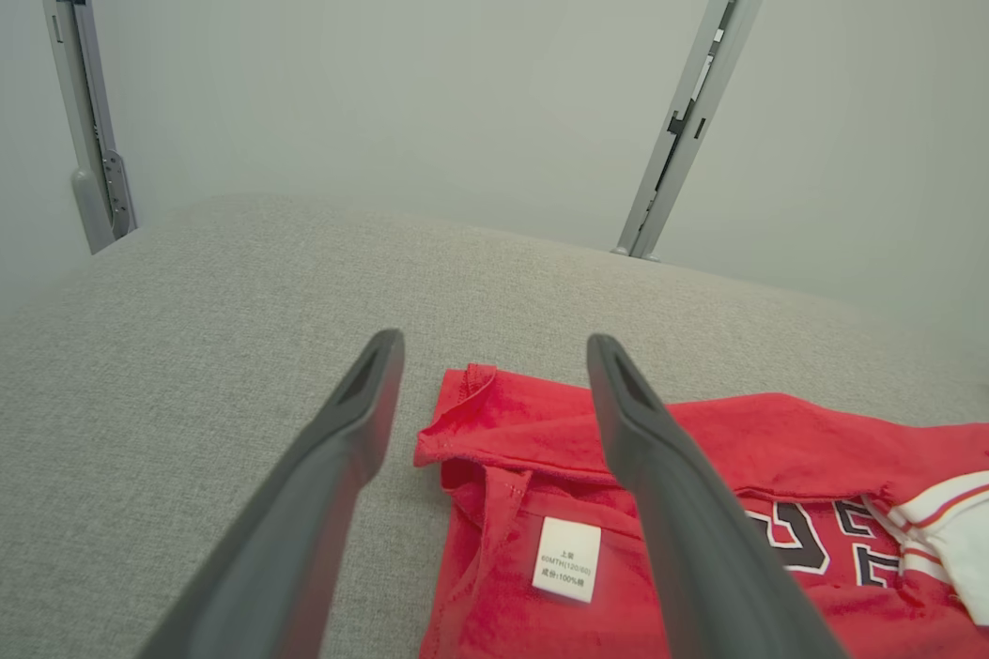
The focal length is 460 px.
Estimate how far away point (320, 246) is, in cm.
40.9
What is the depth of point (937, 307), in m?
0.964
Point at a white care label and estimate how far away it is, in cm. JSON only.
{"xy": [566, 559], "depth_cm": 19.6}
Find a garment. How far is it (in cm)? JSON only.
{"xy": [821, 467], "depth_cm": 26.2}
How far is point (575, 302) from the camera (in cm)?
40.0
